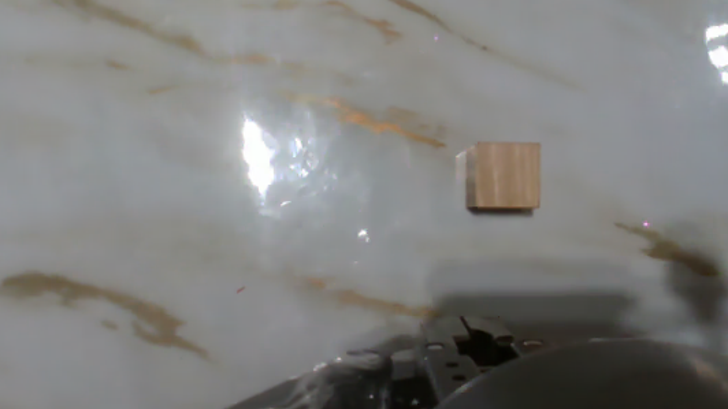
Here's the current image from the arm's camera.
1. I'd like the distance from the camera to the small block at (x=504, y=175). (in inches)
11.2 inches
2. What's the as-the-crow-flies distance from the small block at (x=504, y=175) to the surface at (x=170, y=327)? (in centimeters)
18.0 centimeters
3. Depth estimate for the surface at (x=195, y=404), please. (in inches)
12.2 inches
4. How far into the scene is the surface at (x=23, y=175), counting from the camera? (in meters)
0.313 meters
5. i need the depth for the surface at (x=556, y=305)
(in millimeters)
312 millimeters
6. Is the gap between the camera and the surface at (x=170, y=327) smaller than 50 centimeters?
Yep
